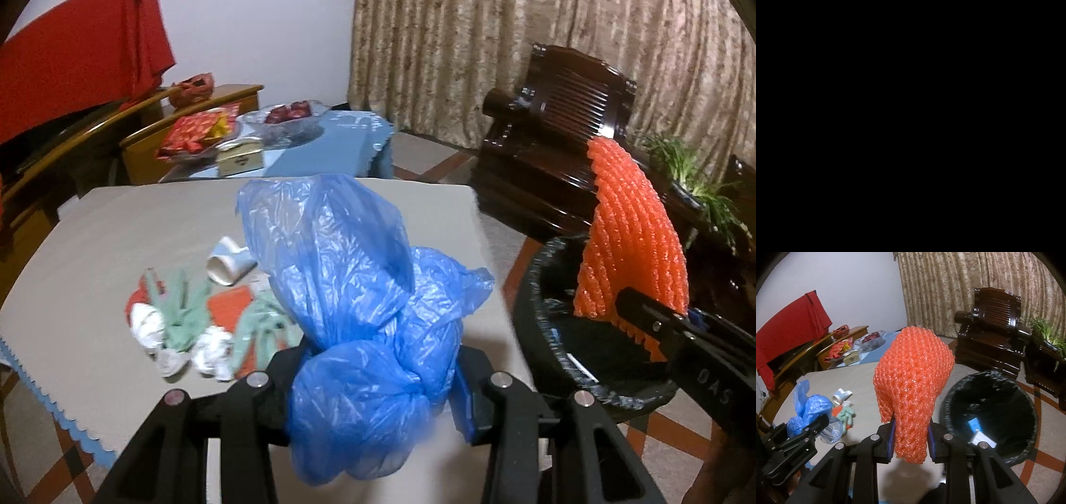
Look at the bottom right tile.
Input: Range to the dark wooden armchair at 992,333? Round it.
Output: 123 cm
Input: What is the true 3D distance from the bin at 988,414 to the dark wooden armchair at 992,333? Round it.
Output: 141 cm
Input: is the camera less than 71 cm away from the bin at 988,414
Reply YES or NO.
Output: YES
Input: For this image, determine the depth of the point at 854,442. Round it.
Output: 31 cm
